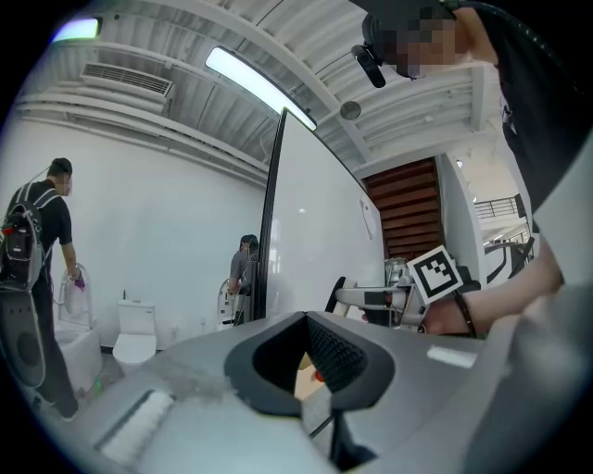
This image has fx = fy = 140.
What's the z-distance of pixel (182, 172) from the camera (centimeters)? A rough figure will do. Spell it out.

one hundred forty centimetres

Please report the distance between the lens and pixel (198, 290). In centimeters, please. A rough figure will do. Spell it out.

one hundred forty-six centimetres

How do pixel (372, 190) and pixel (249, 158) compare, which is closer to the camera?

pixel (249, 158)

When you look at this picture and think about how far things are from the camera, which would you say is nearer, pixel (227, 170) or pixel (422, 309)?

pixel (422, 309)

Measure pixel (372, 190) to pixel (422, 309), straight line. In centimeters, please. A rough figure will do. Spell it out.

two hundred sixty-three centimetres

Compute the depth of pixel (263, 139) in camera coordinates. In centimeters, please. A rough figure will do. Spell it out.

one hundred sixty-four centimetres

Pixel (249, 158) to pixel (227, 170), how far (centimeters)? A rough figure will do. Spell it out.

thirty-eight centimetres

